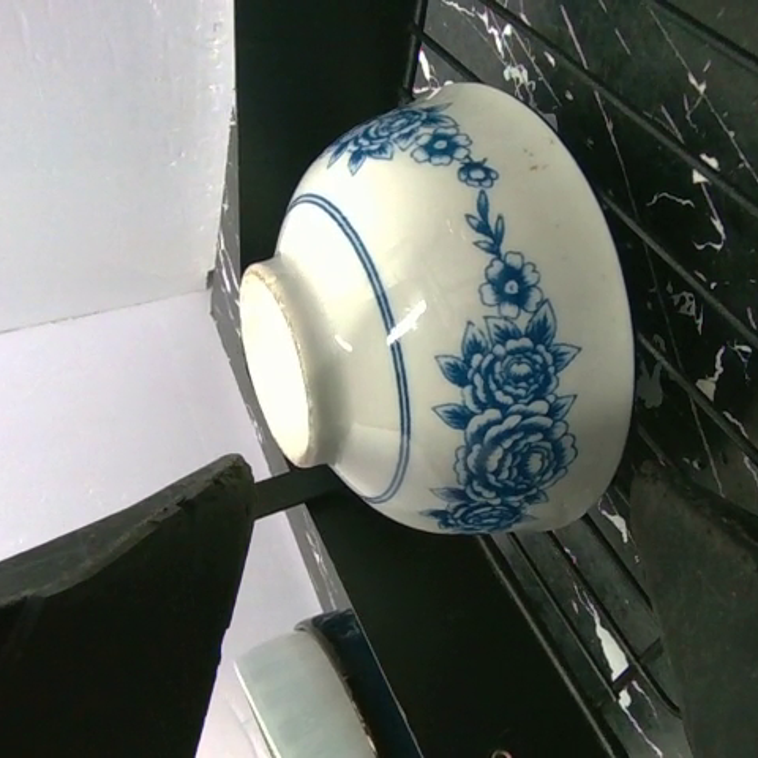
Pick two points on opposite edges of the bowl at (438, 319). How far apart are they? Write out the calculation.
Physical size ~ 8.8 cm
Edges: (392, 111), (476, 532)
Apparent size = sqrt((476 - 392)**2 + (532 - 111)**2) = 429 px
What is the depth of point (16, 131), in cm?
39.9
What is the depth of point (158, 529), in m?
0.100
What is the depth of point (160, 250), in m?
0.557
